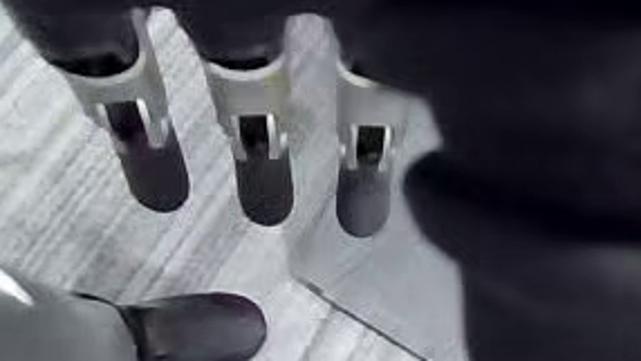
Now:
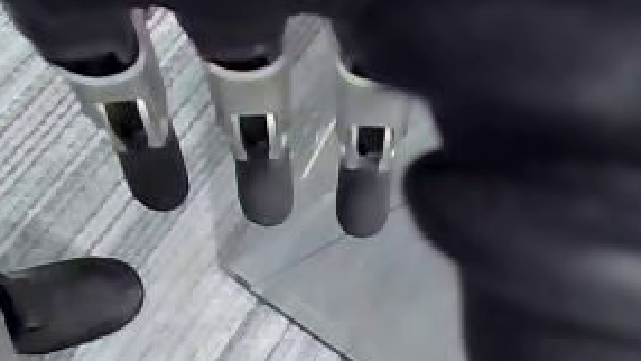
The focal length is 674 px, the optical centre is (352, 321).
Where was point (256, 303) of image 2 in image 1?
[330, 310]
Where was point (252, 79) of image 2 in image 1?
on the gripper
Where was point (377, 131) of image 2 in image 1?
on the gripper
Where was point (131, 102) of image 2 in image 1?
on the gripper
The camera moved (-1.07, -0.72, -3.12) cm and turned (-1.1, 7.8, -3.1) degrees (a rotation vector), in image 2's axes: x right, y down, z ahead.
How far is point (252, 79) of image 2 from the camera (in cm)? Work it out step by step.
Same point in image 1: it moves with the camera, so can't triangulate
Depth by eye ≈ 13.3 cm
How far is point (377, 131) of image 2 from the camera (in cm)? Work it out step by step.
Same point in image 1: it moves with the camera, so can't triangulate
Depth by eye ≈ 13.4 cm
